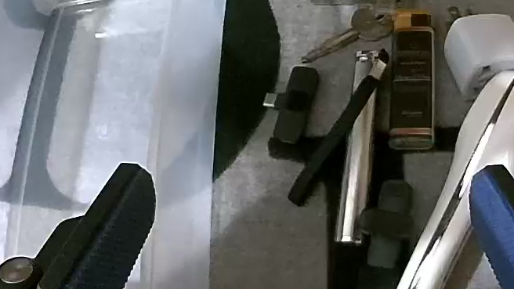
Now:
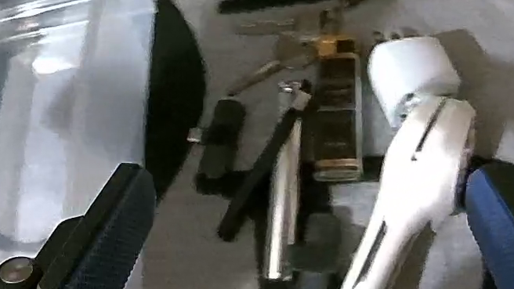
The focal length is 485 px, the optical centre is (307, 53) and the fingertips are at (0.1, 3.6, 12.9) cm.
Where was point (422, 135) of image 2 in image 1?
[495, 108]
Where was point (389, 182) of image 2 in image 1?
[462, 153]
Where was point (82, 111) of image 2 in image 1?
[153, 74]
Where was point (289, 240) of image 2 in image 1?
[362, 205]
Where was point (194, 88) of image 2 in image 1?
[269, 55]
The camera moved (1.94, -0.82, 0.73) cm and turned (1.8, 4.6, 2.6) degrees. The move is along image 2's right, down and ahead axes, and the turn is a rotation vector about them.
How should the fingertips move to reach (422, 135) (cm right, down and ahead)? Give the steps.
Same point in image 1: (495, 108)
Lens distortion: too large to triangulate
Depth ≈ 19.1 cm
Right of the camera ≈ 4.7 cm
Down from the camera ≈ 3.3 cm
From the fingertips = (right, down, depth) − fingertips = (4.7, 3.3, 19.1) − (0.1, 3.6, 12.9) = (4.6, -0.3, 6.2) cm
If I closed now, would that point be between the fingertips? no
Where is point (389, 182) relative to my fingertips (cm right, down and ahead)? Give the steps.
Same point in image 1: (462, 153)
Lens distortion: too large to triangulate
Depth ≈ 18.9 cm
Right of the camera ≈ 3.3 cm
Down from the camera ≈ 5.2 cm
From the fingertips = (right, down, depth) − fingertips = (3.3, 5.2, 18.9) − (0.1, 3.6, 12.9) = (3.2, 1.6, 6.0) cm
If I closed now, would that point be between the fingertips? no
